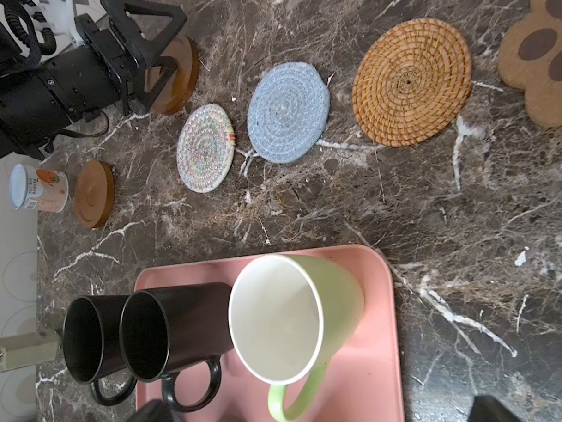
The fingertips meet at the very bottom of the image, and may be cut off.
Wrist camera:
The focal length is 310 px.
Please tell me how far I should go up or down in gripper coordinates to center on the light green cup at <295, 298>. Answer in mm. You'd move 81 millimeters down.
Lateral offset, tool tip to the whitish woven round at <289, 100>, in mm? 31 millimeters left, roughly.
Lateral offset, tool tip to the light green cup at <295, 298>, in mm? 20 millimeters left, roughly.
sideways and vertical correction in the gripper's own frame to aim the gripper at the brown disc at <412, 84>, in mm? Move the gripper 84 millimeters right and 77 millimeters up.
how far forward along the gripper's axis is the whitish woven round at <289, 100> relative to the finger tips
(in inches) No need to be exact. Roughly 12 inches.
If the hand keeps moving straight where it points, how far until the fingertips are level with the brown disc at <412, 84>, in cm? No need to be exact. Something like 24 centimeters.
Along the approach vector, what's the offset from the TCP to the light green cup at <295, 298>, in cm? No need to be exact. 16 centimeters in the pointing direction.
